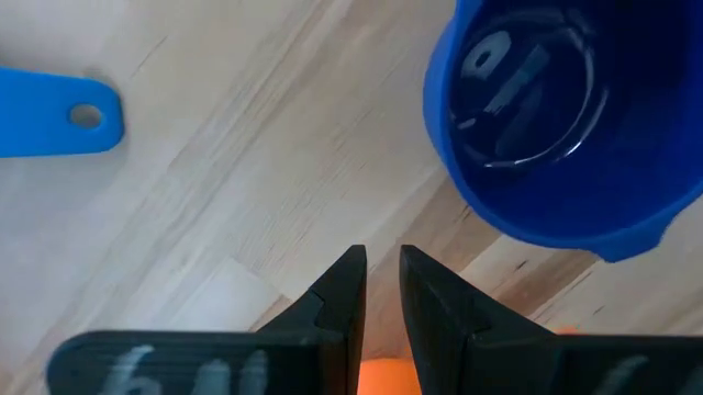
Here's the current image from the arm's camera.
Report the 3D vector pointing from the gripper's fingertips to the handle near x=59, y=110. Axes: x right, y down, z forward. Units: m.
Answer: (-0.123, -0.054, 0.025)
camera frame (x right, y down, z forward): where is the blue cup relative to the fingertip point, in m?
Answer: (0.072, -0.067, 0.028)
